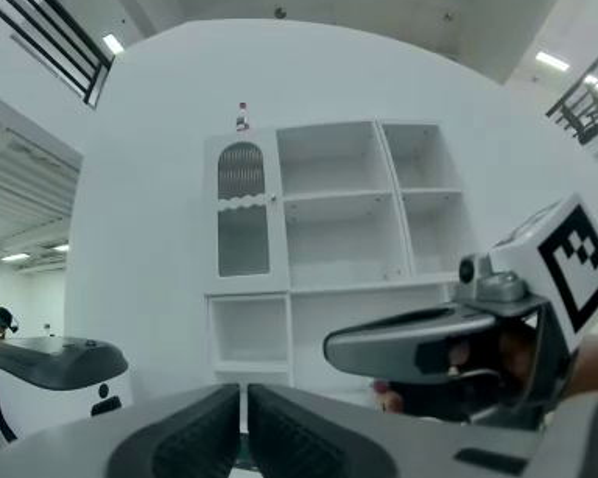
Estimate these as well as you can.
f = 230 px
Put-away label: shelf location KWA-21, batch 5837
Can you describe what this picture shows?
A gripper's view of a white shelving unit against a white wall, with a small bottle on top and a hand holding another grey device with a black-and-white marker on the right.

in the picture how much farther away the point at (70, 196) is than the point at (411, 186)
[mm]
966 mm

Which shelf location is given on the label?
The shelf location is KWA-21.

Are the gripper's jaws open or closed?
Closed, or nearly so.

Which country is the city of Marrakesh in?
Marrakesh is in Morocco.

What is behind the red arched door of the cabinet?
The arched door is white, not red, and no objects can be made out behind its panes.

